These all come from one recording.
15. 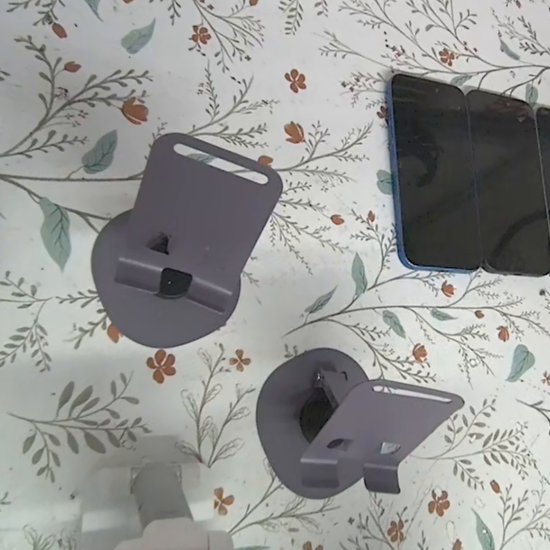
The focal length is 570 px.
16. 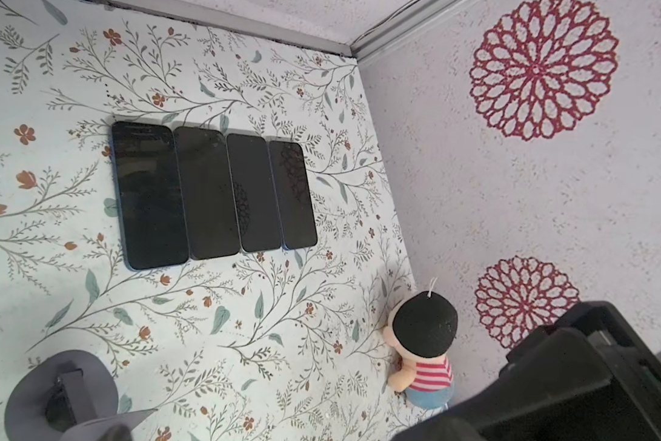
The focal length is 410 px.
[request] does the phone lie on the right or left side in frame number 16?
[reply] Left.
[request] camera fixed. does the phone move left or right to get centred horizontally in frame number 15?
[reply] Left.
